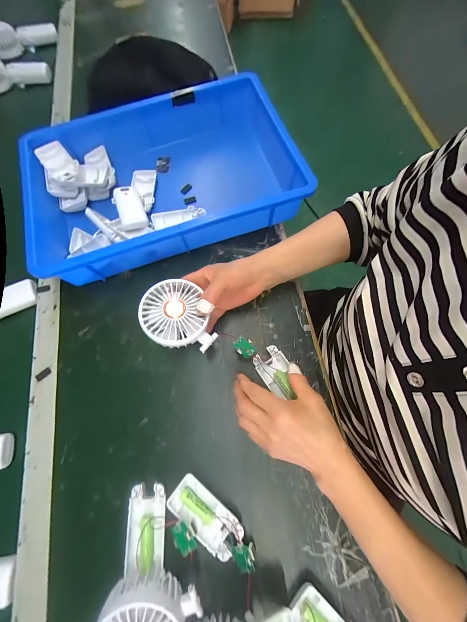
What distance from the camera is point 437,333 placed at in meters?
0.178

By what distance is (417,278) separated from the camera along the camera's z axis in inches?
8.03

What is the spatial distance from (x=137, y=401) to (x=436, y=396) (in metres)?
0.341

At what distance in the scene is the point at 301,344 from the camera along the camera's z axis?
345 millimetres

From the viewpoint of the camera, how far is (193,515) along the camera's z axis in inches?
11.00

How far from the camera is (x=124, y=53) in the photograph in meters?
0.447

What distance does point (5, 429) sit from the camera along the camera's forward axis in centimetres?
49.4

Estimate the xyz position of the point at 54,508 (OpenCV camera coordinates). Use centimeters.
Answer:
(-23.1, 25.5, 29.4)

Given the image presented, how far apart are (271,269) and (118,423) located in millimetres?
303

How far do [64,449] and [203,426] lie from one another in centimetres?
19.5

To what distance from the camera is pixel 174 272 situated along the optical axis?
15.65 inches

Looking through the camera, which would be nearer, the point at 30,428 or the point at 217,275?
the point at 217,275

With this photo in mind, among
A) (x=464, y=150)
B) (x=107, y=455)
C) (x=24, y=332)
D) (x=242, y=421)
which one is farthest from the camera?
(x=24, y=332)

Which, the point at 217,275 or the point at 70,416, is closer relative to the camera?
the point at 217,275

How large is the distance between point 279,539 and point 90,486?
0.252 meters

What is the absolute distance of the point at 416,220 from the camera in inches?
7.84

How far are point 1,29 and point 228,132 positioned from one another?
0.779 meters

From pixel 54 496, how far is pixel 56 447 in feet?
0.187

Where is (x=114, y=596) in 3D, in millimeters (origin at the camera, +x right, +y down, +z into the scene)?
(-124, 299, 239)

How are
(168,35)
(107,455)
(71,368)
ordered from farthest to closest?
(168,35), (71,368), (107,455)

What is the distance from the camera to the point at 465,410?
0.541 feet

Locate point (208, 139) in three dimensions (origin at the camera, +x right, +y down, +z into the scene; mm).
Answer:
(-54, -363, 482)

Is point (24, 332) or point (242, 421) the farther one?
point (24, 332)
